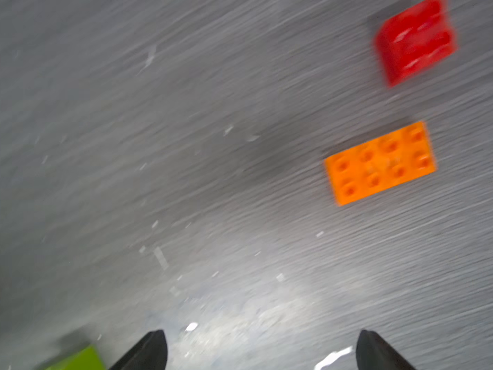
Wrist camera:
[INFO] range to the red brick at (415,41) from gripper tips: 17 centimeters
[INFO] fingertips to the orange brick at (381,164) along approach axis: 8 centimeters
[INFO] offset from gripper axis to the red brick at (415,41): right by 8 centimeters, up by 11 centimeters
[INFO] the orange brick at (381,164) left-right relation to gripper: right
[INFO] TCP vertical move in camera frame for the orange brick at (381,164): up
